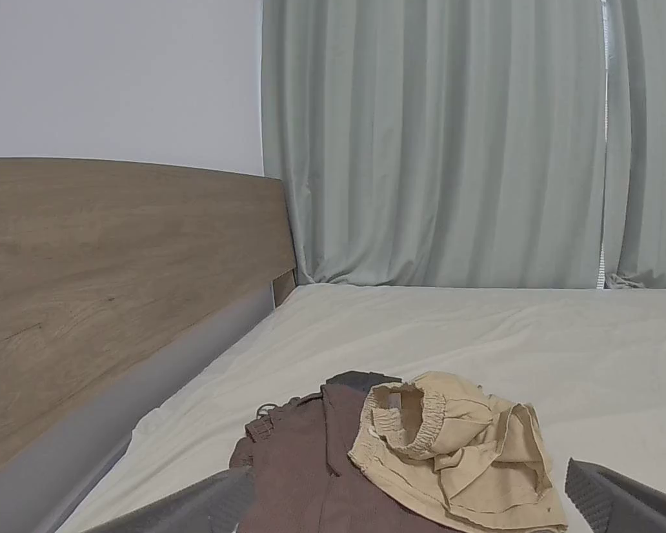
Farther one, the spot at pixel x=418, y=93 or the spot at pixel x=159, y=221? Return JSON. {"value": "spot at pixel x=418, y=93"}
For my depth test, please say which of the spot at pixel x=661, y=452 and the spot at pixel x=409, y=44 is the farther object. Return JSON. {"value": "spot at pixel x=409, y=44"}
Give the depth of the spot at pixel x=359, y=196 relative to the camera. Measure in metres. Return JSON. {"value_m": 1.44}
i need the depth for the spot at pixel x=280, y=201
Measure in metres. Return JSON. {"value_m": 1.43}
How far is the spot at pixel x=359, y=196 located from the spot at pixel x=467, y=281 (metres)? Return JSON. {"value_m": 0.61}
